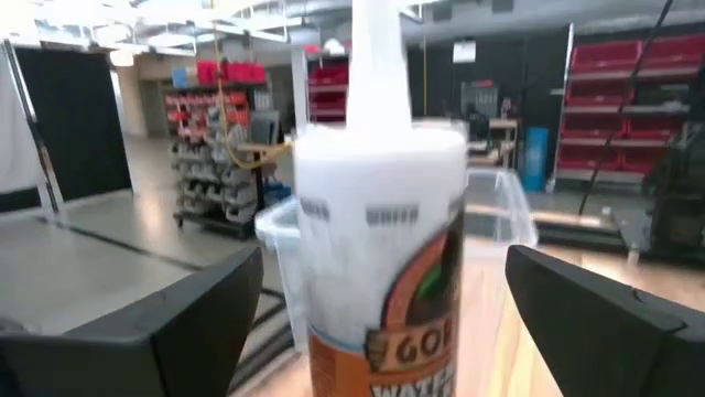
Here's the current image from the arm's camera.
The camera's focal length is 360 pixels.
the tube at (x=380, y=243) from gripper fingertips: 2.7 cm.
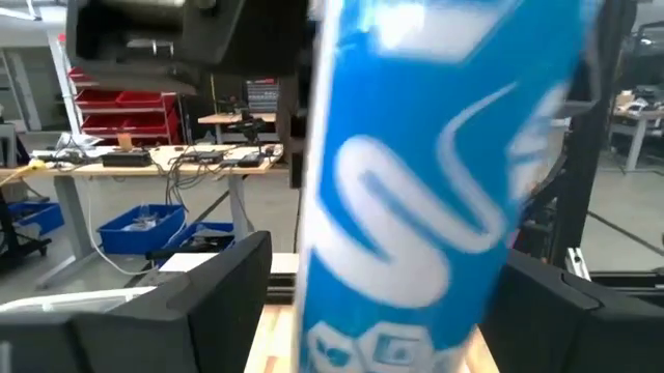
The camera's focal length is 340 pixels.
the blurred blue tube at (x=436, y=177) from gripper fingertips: 6.1 cm.
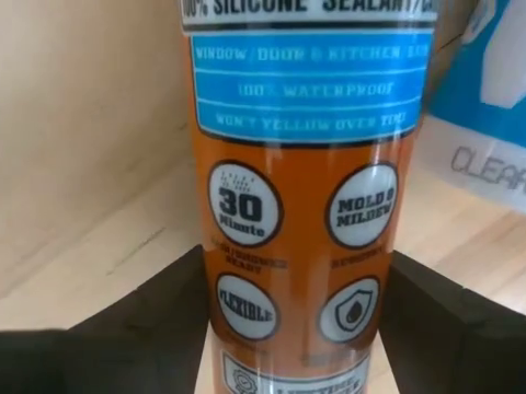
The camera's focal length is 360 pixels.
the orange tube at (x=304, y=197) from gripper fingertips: 4.8 cm.
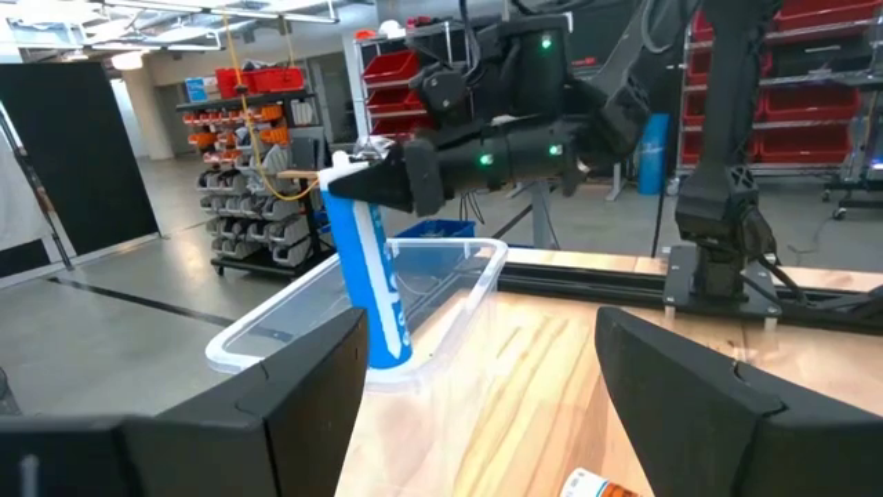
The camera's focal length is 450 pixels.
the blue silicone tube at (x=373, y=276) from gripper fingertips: 30.6 cm.
